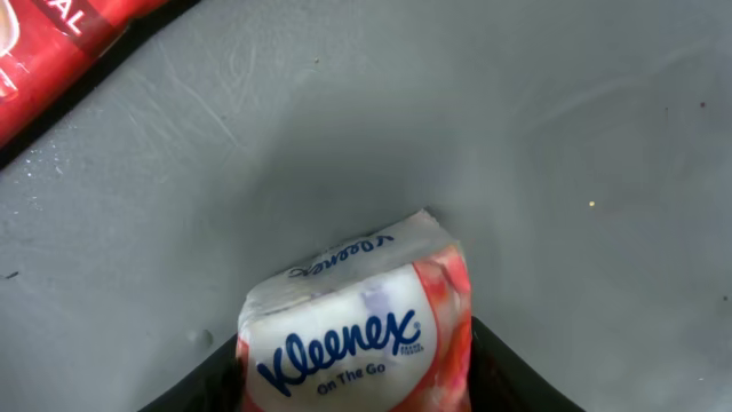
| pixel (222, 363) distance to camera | 0.069 m |
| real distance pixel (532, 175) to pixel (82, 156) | 0.116 m |
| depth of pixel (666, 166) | 0.110 m |
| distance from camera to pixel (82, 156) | 0.087 m |
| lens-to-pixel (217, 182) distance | 0.093 m |
